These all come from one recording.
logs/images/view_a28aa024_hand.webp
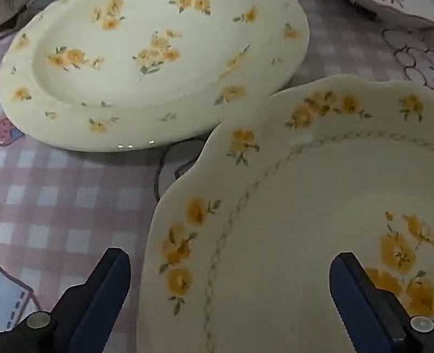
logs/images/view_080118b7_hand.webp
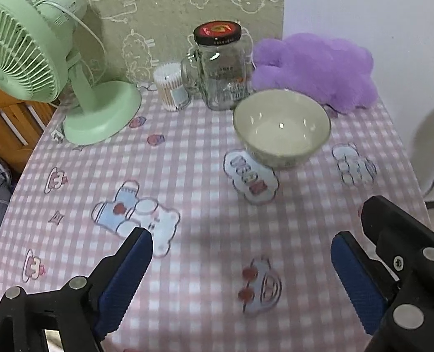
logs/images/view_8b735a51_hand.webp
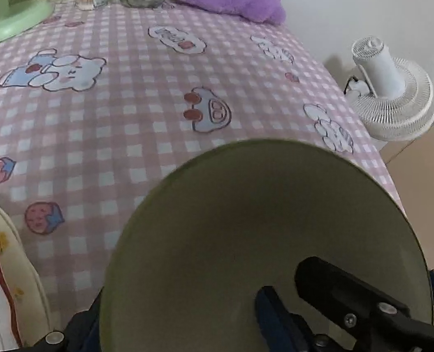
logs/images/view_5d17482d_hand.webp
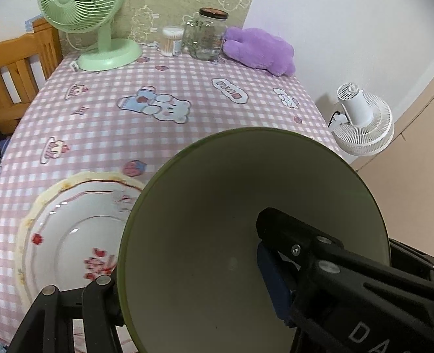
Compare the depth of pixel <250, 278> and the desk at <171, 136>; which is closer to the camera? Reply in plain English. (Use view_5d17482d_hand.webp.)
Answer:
From the camera's viewpoint, the closer of pixel <250, 278> and the desk at <171, 136> is pixel <250, 278>.
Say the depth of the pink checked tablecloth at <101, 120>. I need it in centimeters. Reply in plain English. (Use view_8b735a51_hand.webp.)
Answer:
Measured from the camera, the pink checked tablecloth at <101, 120> is 20.4 cm away.
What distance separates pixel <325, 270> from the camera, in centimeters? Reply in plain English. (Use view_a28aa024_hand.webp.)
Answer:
From the lens, pixel <325, 270> is about 13.8 cm away.
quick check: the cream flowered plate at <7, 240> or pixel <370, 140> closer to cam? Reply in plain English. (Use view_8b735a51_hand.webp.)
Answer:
When the cream flowered plate at <7, 240> and pixel <370, 140> are compared by distance to the camera, the closer is the cream flowered plate at <7, 240>.
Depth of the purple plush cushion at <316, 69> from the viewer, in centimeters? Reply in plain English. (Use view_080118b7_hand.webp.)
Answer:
The estimated depth of the purple plush cushion at <316, 69> from the camera is 36.0 cm.
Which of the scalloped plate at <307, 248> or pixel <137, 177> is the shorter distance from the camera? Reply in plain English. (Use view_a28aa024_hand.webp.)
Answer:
In the comparison between the scalloped plate at <307, 248> and pixel <137, 177>, the closer to the camera is the scalloped plate at <307, 248>.
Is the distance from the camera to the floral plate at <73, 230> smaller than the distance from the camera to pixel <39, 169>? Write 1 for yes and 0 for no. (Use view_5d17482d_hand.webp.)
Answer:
1
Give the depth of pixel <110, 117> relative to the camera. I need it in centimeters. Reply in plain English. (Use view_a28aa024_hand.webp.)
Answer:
The z-distance from the camera to pixel <110, 117> is 15.2 cm.
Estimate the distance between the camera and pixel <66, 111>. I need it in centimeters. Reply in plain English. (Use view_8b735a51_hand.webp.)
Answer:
The photo places pixel <66, 111> at a depth of 20.0 cm.
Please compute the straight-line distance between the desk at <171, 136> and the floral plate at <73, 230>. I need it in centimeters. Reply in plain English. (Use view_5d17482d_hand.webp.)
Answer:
The Euclidean distance from the desk at <171, 136> to the floral plate at <73, 230> measures 20.0 cm.
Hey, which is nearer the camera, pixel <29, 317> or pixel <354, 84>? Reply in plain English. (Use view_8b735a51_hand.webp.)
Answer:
Depth-wise, of pixel <29, 317> and pixel <354, 84>, the nearer is pixel <29, 317>.
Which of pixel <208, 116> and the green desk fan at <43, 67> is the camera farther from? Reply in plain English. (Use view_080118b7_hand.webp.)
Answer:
Looking at pixel <208, 116> and the green desk fan at <43, 67>, the one further back is pixel <208, 116>.
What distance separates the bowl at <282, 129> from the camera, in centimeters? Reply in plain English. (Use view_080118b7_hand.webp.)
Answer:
The camera is separated from the bowl at <282, 129> by 35.7 cm.
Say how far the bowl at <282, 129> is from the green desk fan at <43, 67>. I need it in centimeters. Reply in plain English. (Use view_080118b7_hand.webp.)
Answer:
The bowl at <282, 129> and the green desk fan at <43, 67> sit about 34.6 cm from each other.
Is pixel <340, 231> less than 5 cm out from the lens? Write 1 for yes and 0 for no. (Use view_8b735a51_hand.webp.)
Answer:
0
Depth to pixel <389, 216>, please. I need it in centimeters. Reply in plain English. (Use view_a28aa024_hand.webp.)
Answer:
The camera's distance to pixel <389, 216> comes out to 14.8 cm.
